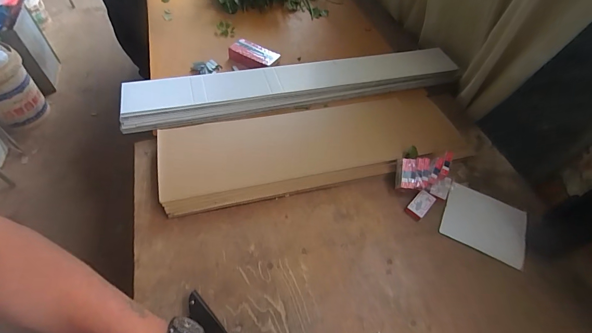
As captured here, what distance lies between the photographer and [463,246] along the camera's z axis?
0.65m

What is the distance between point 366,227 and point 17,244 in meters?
0.55

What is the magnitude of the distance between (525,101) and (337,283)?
0.64 metres

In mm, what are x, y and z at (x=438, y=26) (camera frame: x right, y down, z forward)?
(477, -466, 1045)

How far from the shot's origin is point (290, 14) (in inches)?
45.00

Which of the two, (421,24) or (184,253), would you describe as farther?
(421,24)

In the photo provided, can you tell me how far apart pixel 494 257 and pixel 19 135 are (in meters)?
2.02

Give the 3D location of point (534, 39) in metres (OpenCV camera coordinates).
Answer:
(0.529, -0.282, 0.694)

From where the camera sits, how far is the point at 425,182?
0.70 m

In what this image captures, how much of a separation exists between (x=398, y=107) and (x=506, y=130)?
280 millimetres

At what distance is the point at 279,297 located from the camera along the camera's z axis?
1.838 feet

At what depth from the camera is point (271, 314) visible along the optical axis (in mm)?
545

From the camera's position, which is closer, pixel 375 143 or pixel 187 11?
pixel 375 143

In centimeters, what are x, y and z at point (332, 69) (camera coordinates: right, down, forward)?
(10.6, -28.3, 91.8)

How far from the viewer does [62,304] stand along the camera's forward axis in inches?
12.12

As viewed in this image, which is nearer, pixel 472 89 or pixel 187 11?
pixel 472 89

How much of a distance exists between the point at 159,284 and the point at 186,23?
87.8 cm

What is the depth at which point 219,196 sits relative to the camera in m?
0.65

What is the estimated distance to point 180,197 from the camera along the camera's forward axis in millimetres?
634

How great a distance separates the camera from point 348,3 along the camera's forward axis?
3.832 ft

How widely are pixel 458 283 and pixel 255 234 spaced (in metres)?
0.41

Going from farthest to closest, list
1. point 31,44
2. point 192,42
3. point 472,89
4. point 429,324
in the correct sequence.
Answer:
point 31,44 > point 192,42 > point 472,89 > point 429,324

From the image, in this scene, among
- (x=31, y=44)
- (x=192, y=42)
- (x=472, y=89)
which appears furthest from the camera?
(x=31, y=44)
